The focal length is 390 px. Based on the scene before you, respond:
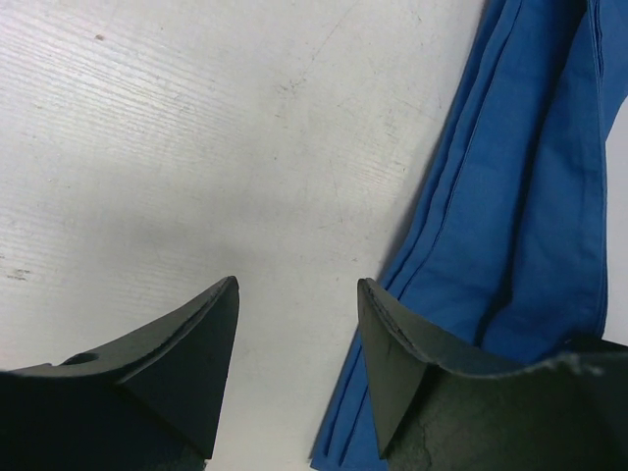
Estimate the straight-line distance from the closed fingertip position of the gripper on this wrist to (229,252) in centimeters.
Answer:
11.1

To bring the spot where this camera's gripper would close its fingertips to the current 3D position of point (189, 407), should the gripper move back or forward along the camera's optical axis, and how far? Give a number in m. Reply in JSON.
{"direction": "back", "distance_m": 0.058}

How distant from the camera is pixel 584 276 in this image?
11.18 inches

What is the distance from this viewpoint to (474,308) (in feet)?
1.081

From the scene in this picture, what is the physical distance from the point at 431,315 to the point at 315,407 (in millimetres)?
118

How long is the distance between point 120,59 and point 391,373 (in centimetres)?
20.6

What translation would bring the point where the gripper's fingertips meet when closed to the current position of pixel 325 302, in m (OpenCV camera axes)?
(0.015, 0.030, 0.140)

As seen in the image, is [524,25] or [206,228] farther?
[524,25]

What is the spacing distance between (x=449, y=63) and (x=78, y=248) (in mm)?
285

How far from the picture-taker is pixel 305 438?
12.17 inches

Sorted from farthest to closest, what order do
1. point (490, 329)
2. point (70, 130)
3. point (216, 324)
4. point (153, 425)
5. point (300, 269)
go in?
point (490, 329) → point (300, 269) → point (70, 130) → point (216, 324) → point (153, 425)

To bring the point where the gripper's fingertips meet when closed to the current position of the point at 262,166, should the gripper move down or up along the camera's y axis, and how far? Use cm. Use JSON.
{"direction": "up", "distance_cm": 6.4}

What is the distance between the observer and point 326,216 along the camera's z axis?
274 mm

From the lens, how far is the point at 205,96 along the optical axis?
0.730 ft

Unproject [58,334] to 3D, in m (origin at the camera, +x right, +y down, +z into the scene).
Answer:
(-0.143, 0.053, 0.215)

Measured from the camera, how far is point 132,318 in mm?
231

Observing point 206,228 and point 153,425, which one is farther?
point 206,228

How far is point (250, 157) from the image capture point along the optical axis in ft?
0.794

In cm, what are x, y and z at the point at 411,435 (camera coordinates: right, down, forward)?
(1.9, 3.8, 7.4)

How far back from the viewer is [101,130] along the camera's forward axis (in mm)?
203

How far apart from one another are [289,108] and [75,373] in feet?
0.708

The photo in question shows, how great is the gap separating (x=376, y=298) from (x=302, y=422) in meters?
0.227

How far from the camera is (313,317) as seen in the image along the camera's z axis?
28.8 centimetres

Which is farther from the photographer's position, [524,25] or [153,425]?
[524,25]

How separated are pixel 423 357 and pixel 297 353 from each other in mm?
227

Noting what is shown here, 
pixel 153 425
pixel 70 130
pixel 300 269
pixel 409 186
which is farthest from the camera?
pixel 409 186

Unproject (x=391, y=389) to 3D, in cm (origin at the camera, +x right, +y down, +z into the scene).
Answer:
(1.8, 3.5, 8.9)
